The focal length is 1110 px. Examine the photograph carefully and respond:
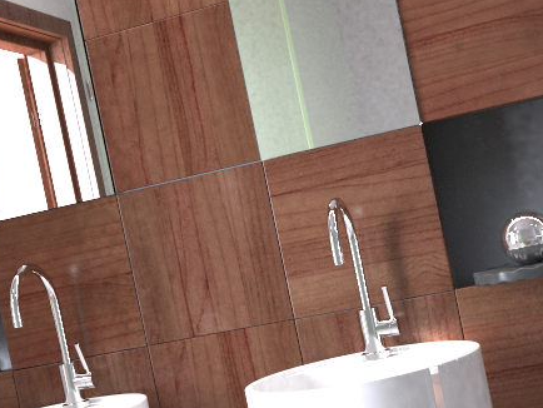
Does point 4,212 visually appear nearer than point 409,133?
No

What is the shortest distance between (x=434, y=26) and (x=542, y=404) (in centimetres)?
73

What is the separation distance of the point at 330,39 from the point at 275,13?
121 mm

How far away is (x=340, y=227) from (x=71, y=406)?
654mm

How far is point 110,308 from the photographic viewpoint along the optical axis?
7.47ft

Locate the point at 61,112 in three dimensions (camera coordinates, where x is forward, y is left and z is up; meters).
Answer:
(2.29, 0.43, 0.19)

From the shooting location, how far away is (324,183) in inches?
85.0

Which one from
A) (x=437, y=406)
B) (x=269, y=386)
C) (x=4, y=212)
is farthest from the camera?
(x=4, y=212)

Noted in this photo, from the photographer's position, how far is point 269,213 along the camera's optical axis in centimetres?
219

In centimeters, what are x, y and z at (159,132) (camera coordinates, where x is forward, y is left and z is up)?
(224, 23, 14)

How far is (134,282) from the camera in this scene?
89.2 inches

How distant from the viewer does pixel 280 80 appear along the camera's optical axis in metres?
2.17

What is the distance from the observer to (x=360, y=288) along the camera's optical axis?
209 centimetres

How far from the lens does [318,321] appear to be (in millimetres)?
2166

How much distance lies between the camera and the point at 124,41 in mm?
2256

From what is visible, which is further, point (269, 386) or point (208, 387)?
point (208, 387)

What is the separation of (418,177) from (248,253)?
1.20ft

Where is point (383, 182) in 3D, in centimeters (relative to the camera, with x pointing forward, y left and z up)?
(213, -21, 4)

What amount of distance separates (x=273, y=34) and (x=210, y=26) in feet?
0.43

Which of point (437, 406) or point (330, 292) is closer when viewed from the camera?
point (437, 406)

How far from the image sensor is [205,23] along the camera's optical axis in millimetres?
2212

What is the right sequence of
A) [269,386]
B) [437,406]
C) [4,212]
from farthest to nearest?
[4,212]
[269,386]
[437,406]

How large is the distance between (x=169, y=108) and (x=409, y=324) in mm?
641
